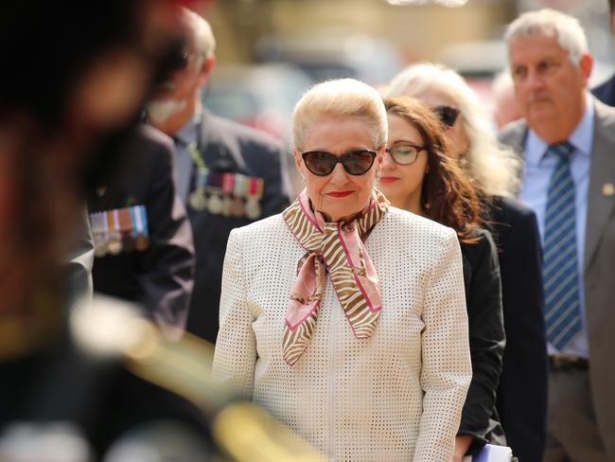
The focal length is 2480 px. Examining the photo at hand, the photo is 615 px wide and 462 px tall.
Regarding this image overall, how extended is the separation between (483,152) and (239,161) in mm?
2607

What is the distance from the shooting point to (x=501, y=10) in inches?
2408

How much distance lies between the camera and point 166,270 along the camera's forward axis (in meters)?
10.7

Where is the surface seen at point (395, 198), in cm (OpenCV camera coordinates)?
(32, -12, 901)

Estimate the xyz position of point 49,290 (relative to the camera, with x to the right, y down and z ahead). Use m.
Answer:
(-0.28, 0.06, 2.71)

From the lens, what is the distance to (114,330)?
278cm

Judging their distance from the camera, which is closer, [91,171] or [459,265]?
[91,171]

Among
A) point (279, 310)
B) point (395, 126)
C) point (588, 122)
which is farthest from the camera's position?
point (588, 122)

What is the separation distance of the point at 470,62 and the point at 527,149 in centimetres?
3683

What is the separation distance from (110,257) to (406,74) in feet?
5.00

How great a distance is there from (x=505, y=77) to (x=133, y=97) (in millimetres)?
13409

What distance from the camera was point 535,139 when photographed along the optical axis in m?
11.8

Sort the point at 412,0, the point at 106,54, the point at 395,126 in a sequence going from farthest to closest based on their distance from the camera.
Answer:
the point at 412,0 > the point at 395,126 > the point at 106,54

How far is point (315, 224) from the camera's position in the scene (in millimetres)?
7687

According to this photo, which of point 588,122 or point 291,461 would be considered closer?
point 291,461

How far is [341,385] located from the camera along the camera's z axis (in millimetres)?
7152

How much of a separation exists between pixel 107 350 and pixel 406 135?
6.29 m

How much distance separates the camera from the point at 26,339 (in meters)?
2.68

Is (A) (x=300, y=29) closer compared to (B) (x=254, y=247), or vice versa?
(B) (x=254, y=247)

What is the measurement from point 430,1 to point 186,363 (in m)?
51.9

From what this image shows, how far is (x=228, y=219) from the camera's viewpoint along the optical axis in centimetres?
1209

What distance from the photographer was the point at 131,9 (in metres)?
2.57

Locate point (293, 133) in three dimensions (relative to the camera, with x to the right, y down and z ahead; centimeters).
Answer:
(-4, -31, 791)
